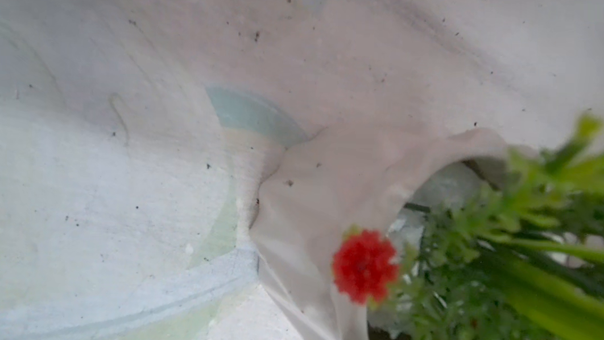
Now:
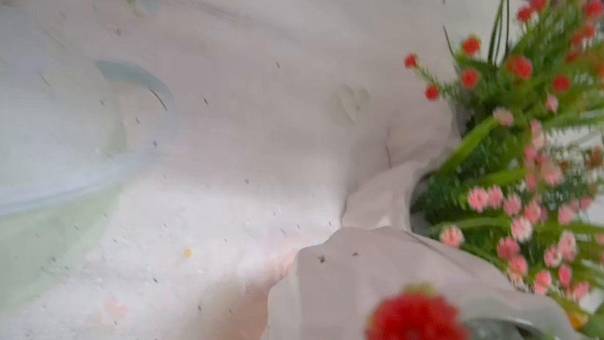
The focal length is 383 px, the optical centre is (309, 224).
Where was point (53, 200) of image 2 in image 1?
[108, 328]
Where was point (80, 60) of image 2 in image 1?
[183, 83]
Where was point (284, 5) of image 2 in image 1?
[510, 21]
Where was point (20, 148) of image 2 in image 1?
[62, 239]
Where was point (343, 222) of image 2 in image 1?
out of view
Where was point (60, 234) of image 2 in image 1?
out of view
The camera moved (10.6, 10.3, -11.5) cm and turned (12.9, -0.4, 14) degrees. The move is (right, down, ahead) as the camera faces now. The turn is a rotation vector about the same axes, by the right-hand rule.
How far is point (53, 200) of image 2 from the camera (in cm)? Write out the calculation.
Same point in image 1: (108, 328)
Lens distortion: small, but non-square pixels can throw off triangulation
Depth ≈ 25.2 cm
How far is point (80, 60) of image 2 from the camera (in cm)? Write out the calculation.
Same point in image 1: (183, 83)
Lens distortion: small, but non-square pixels can throw off triangulation
Depth ≈ 26.7 cm
